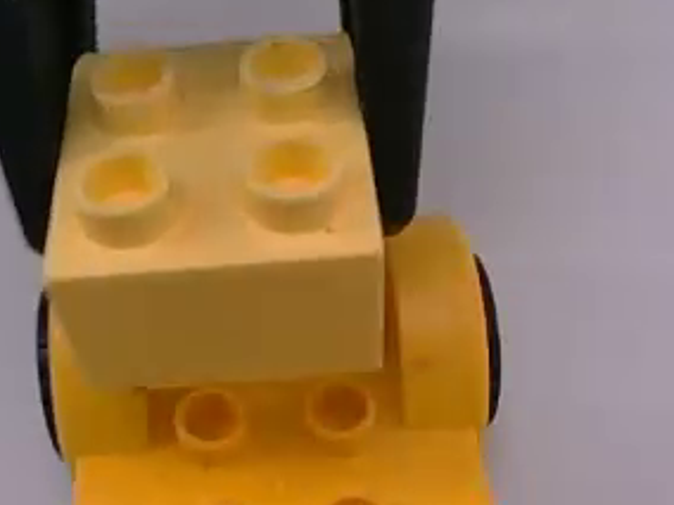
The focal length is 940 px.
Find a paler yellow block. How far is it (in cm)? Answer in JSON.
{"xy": [217, 233], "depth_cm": 9.1}
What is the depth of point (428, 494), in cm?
11.2
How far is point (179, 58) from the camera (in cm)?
10.8
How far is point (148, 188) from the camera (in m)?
0.09
